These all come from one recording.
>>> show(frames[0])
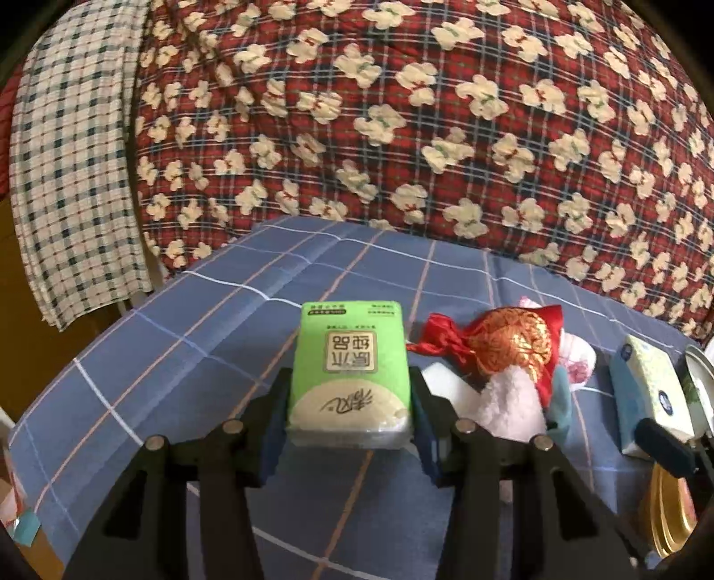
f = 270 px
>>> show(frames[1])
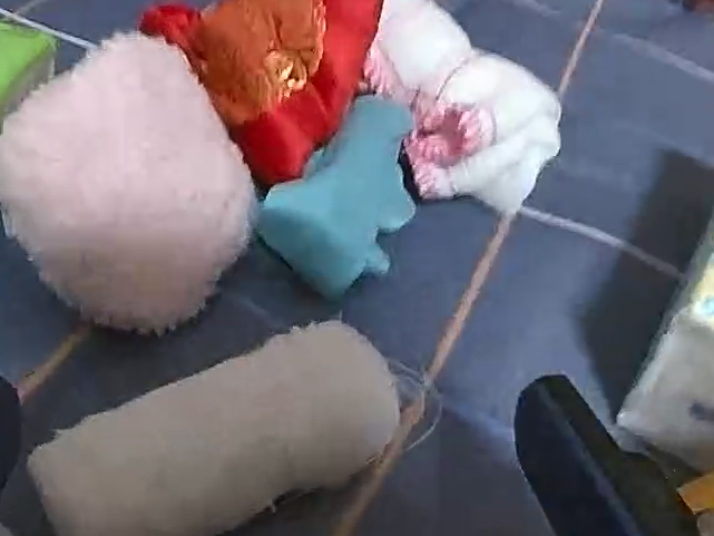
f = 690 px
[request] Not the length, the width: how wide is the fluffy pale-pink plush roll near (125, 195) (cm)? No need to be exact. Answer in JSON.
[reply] {"estimate_cm": 7}
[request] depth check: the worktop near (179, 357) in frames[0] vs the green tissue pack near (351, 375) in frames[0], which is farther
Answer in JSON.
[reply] {"estimate": "worktop"}
